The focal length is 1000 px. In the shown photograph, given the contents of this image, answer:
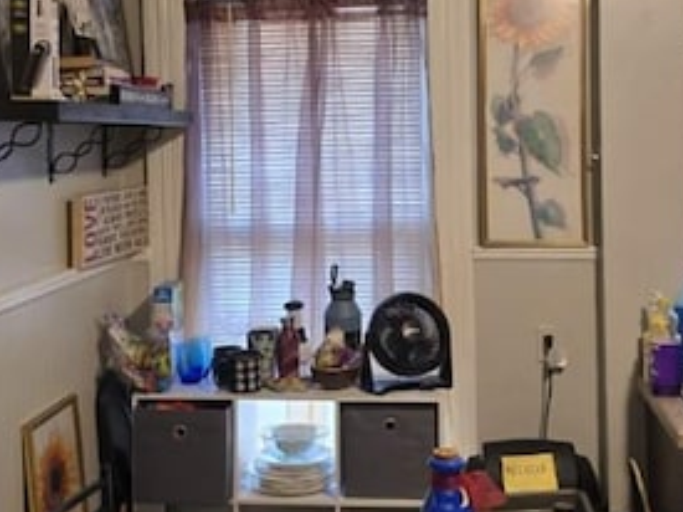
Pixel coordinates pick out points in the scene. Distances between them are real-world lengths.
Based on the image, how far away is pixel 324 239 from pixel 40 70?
1.20m

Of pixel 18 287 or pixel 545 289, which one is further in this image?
pixel 545 289

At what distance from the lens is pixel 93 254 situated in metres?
2.79

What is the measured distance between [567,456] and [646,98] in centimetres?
104

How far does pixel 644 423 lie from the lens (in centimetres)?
297

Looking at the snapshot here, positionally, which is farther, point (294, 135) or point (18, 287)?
point (294, 135)

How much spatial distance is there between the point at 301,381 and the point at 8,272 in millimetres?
909

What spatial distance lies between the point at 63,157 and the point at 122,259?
0.51 m

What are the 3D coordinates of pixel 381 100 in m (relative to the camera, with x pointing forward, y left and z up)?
(3.06, -0.12, 0.48)

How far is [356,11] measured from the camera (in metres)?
3.04

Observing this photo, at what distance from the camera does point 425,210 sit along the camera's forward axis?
3082mm

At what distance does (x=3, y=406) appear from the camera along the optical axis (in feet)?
7.62

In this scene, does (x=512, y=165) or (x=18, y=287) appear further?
(x=512, y=165)

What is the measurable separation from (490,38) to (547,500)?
4.38ft

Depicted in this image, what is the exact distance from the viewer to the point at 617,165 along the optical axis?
2.89 m

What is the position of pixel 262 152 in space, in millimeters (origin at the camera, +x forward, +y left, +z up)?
(3128, 251, 328)

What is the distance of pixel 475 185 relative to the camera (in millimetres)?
3038

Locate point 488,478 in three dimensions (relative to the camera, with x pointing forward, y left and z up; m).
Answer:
(2.65, -0.38, -0.57)

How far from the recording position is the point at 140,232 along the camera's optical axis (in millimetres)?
3143

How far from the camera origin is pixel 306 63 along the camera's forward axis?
10.1 feet

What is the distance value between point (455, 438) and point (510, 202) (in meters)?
0.73
